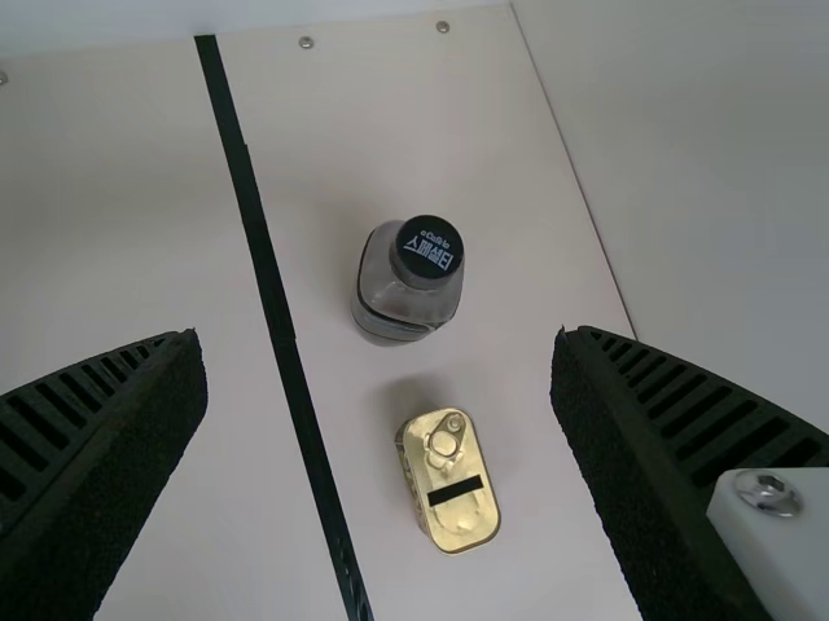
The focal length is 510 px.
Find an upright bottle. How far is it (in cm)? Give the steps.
Position in the image: (408, 286)
Endpoints: (357, 269), (461, 284)
Span in pixels = √((461 − 357)² + (284 − 269)²) = 105 px
True span ≈ 6.5 cm
Depth = focal length × true span ÷ span in pixels = 510 × 6.5 ÷ 105 = 31.6 cm
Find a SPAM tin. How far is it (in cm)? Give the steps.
Position in the image: (452, 485)
Endpoints: (427, 412), (469, 548)
Span in pixels = √((469 − 427)² + (548 − 412)²) = 142 px
True span ≈ 10.0 cm
Depth = focal length × true span ÷ span in pixels = 510 × 10.0 ÷ 142 = 35.9 cm
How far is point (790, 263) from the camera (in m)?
0.327
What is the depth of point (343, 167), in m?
0.457
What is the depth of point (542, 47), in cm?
50.9
